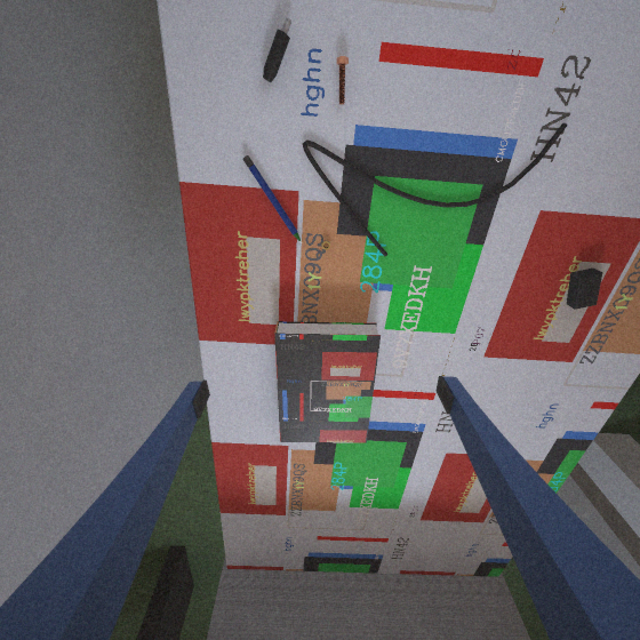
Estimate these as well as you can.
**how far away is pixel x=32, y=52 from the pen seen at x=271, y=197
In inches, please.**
Approximately 17.2 inches

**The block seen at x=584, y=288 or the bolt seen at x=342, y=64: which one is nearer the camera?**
The bolt

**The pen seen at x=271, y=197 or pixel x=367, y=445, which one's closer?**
The pen seen at x=271, y=197

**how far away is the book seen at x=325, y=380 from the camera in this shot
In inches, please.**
Approximately 16.9 inches

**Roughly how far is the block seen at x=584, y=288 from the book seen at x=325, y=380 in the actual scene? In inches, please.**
Approximately 13.1 inches

